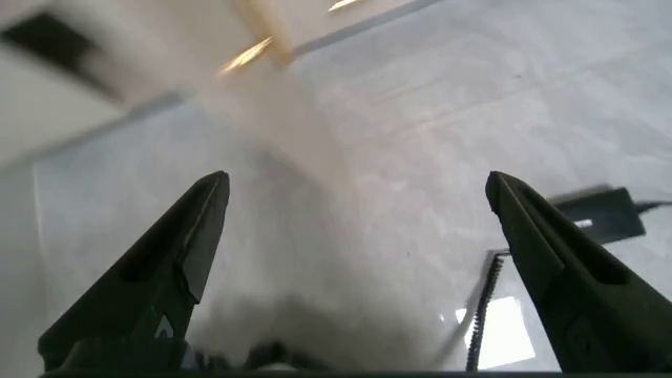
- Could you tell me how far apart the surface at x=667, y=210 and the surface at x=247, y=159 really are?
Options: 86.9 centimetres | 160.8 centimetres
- 86.9 centimetres
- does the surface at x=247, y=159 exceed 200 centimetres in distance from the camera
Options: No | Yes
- No
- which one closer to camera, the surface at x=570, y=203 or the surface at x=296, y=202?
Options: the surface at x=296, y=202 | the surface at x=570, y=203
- the surface at x=570, y=203
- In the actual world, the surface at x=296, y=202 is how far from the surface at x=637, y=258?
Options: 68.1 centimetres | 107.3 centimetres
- 68.1 centimetres
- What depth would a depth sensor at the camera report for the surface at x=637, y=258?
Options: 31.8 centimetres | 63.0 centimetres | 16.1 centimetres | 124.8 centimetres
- 63.0 centimetres
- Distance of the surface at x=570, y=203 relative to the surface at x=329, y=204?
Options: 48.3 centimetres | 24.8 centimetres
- 48.3 centimetres
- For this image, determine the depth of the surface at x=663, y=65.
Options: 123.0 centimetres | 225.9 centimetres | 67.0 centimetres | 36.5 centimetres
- 67.0 centimetres
